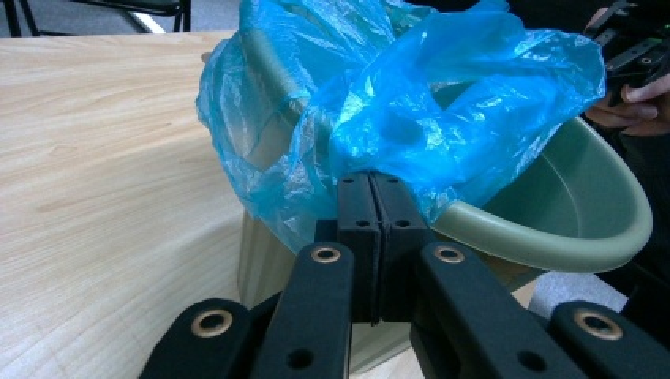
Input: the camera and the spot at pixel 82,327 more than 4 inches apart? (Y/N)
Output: Y
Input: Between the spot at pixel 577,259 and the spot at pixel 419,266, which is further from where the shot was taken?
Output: spot at pixel 577,259
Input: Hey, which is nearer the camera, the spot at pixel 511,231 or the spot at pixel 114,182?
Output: spot at pixel 511,231
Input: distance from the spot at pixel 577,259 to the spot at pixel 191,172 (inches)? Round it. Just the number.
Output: 13
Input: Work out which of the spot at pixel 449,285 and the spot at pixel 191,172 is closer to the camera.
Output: spot at pixel 449,285
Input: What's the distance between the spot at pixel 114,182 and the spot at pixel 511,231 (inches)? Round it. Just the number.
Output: 12
